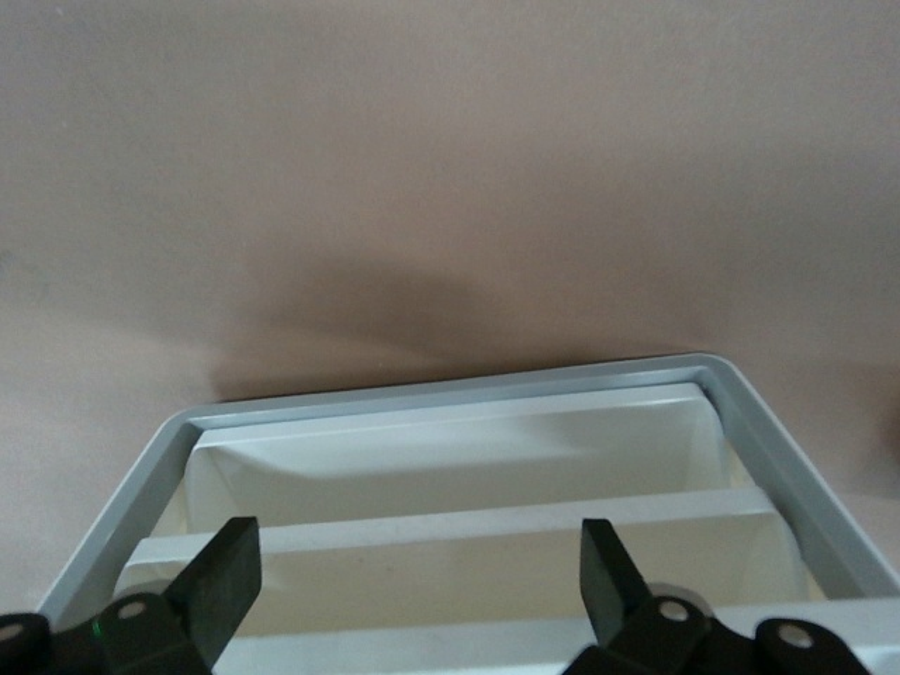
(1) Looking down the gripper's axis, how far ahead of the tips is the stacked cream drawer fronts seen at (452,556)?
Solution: 4.4 cm.
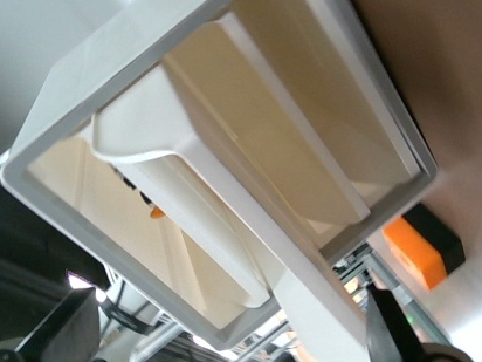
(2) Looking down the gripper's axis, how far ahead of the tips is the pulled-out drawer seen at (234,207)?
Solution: 8.5 cm.
